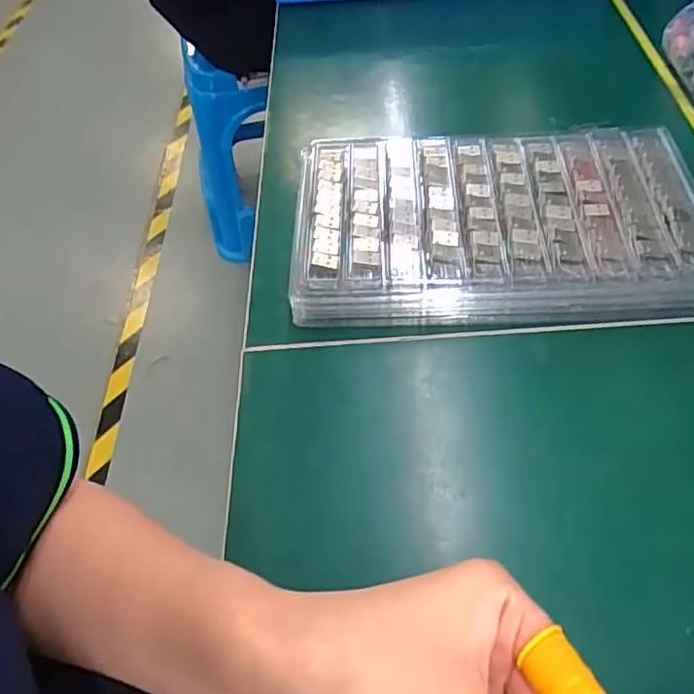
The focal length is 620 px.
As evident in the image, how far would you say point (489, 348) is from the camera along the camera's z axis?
1.357 feet

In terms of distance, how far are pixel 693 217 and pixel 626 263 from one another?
0.064 meters

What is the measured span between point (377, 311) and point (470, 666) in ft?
0.849

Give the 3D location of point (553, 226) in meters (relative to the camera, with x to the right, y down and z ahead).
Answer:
(0.148, -0.086, 0.430)

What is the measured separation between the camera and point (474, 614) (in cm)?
20.7

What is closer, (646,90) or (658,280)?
(658,280)

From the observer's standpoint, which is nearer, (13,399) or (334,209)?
(13,399)

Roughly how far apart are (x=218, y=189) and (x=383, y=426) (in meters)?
1.222

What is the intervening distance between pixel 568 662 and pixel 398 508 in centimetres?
16.9

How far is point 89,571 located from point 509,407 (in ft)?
0.810

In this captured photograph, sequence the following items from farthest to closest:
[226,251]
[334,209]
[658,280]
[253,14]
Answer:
1. [226,251]
2. [253,14]
3. [334,209]
4. [658,280]

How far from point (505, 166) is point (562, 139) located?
0.182 ft

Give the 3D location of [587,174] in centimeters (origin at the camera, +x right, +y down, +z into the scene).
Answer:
(18.5, -13.3, 45.9)

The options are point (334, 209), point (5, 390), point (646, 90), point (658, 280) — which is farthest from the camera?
point (646, 90)

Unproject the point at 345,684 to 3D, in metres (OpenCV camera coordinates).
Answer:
(0.000, 0.103, 0.193)

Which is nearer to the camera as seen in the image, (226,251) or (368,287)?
(368,287)

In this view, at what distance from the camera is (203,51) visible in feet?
4.254

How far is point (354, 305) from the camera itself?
1.381 feet

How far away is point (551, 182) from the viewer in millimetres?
452

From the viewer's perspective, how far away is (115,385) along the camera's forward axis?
1397mm

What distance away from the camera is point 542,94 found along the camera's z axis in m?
0.767

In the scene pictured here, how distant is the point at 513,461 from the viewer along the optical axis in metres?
0.372

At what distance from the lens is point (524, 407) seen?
38.6 centimetres
